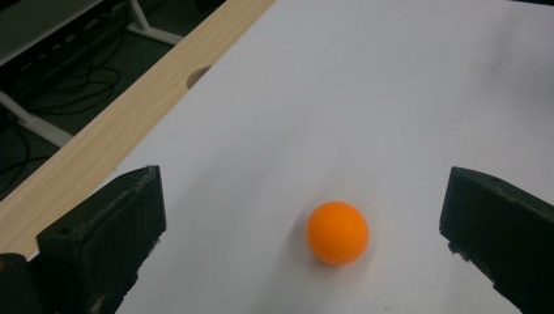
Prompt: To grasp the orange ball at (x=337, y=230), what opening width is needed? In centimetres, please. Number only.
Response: 3.9

